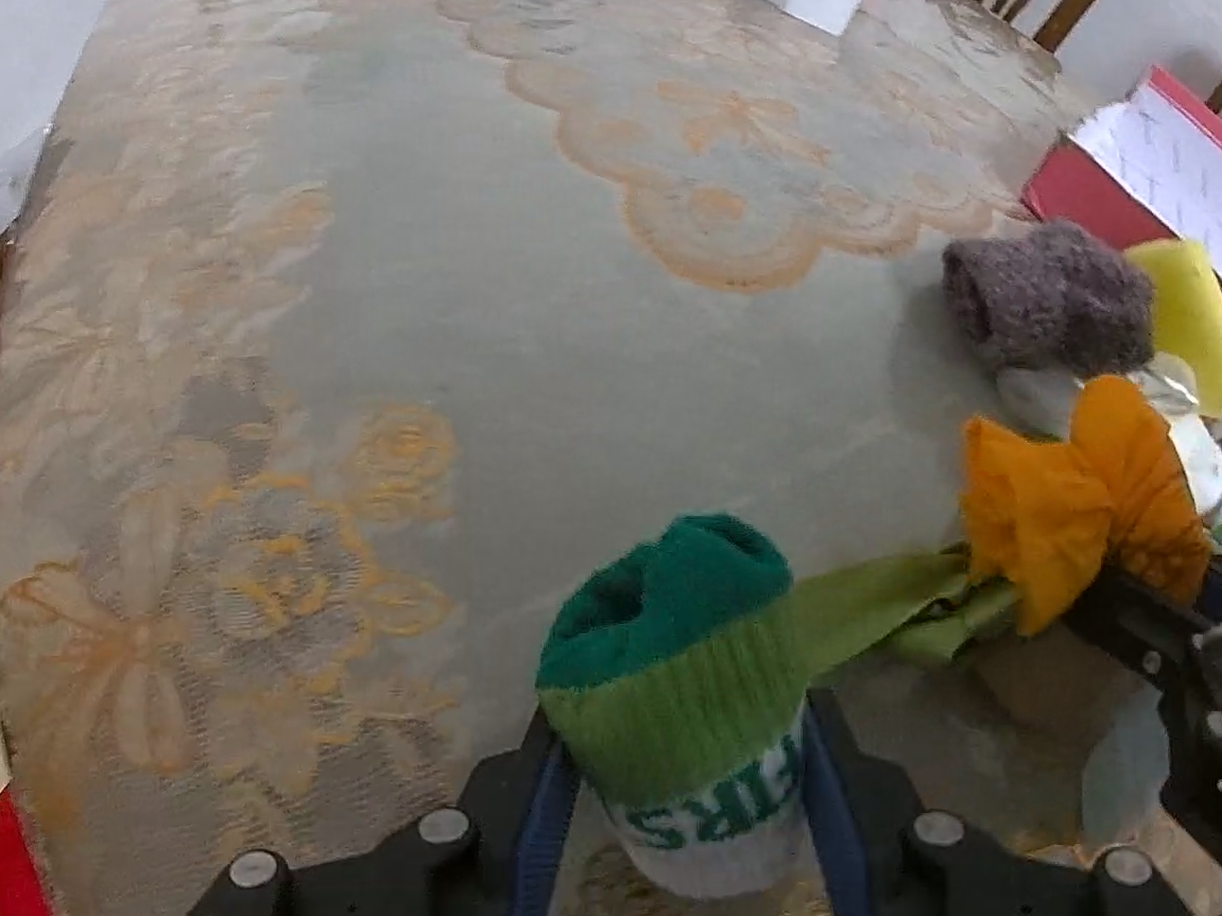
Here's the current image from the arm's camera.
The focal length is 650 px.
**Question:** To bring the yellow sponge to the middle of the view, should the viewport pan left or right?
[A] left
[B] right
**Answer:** B

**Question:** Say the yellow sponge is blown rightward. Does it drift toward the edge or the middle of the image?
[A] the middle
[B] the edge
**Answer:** B

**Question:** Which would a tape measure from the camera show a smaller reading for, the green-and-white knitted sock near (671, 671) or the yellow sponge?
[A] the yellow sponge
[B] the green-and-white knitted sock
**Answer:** B

